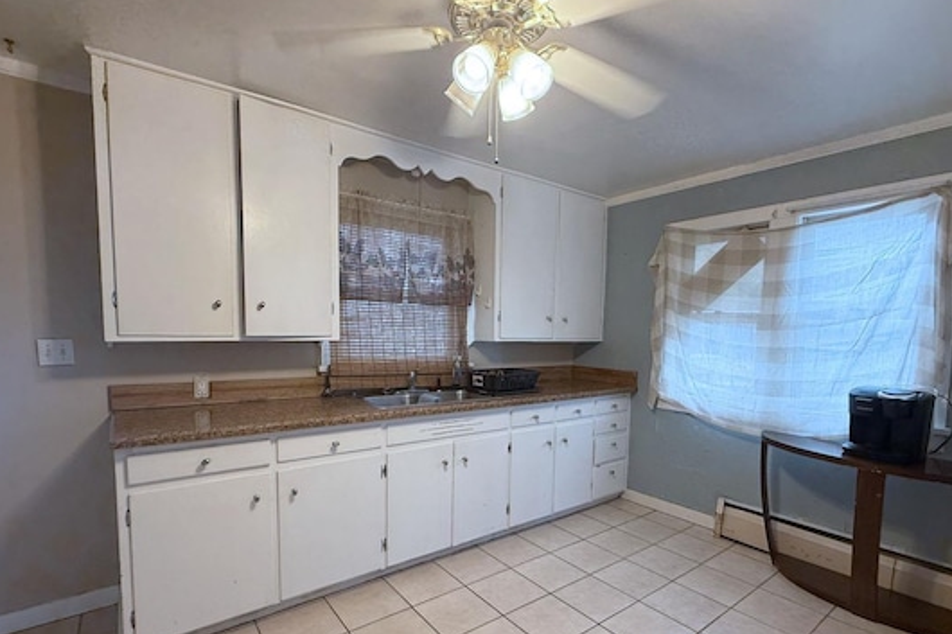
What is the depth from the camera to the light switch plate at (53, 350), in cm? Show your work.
Edge pixels: (36, 353), (74, 353)
Actual size across the line of sight ≈ 16.8 cm
Size in pixels = 74 - 36 = 38 px
Focal length ≈ 460 px
Distance = focal length · actual size / size in pixels = 460 · 16.8 / 38 = 203.4 cm
